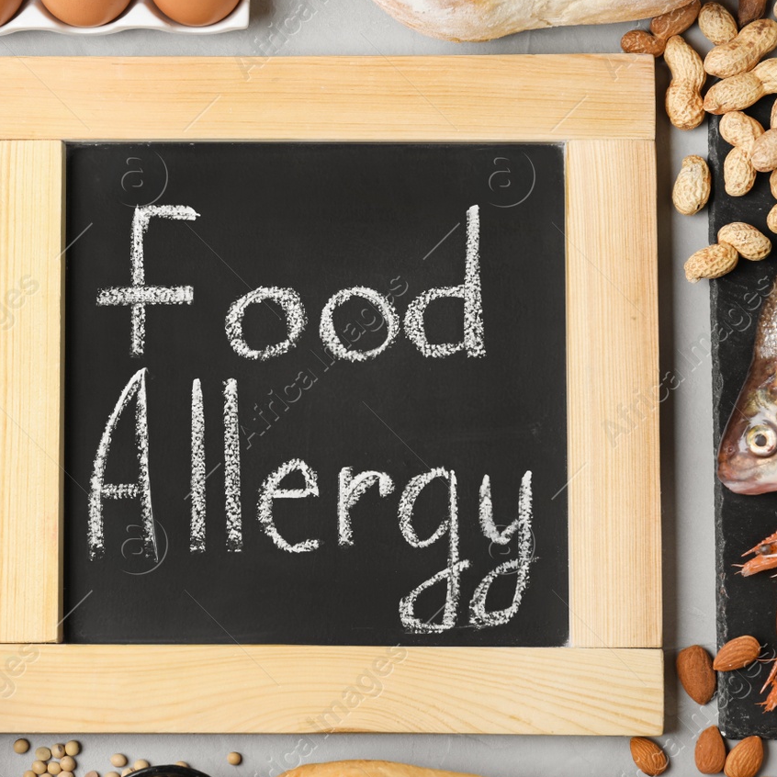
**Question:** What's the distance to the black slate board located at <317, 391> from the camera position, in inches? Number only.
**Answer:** 19

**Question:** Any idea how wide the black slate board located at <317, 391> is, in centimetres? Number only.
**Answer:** 24

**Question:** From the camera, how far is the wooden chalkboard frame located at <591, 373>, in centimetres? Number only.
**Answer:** 48

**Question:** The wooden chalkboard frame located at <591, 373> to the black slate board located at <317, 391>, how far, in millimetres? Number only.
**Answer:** 119

